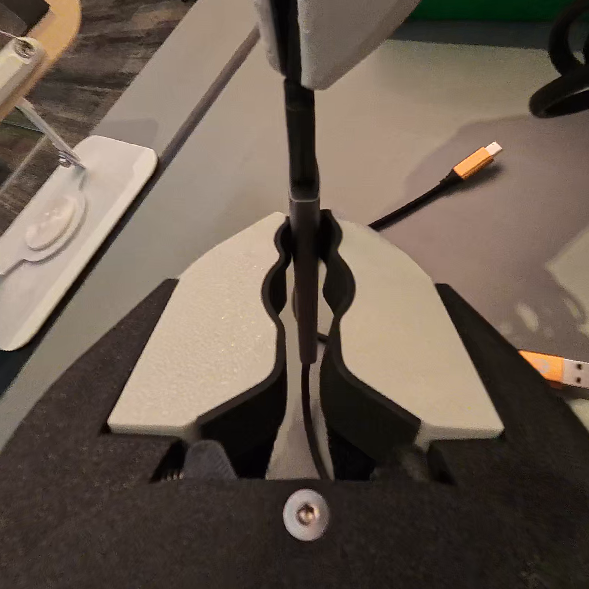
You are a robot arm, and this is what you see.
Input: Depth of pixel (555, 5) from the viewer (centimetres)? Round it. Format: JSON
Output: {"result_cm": 22}
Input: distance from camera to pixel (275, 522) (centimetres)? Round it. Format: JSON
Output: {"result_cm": 5}
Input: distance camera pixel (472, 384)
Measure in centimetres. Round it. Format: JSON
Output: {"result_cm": 7}
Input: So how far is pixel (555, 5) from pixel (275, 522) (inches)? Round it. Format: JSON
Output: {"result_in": 13}
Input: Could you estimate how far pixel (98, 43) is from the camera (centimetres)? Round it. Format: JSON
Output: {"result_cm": 262}
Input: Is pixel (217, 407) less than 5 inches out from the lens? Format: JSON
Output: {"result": true}
